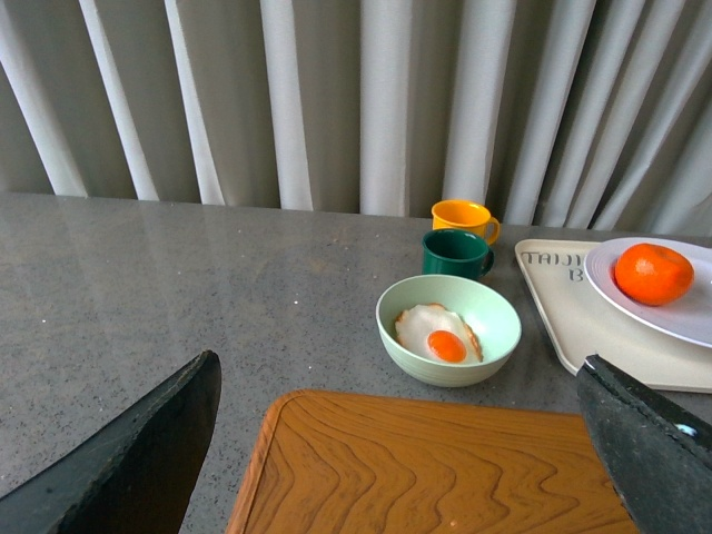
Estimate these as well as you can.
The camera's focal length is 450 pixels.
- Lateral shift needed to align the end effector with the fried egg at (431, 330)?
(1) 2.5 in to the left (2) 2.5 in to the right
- 2
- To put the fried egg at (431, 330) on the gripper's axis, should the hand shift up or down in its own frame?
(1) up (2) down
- 2
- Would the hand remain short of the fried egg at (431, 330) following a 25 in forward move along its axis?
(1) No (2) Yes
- 1
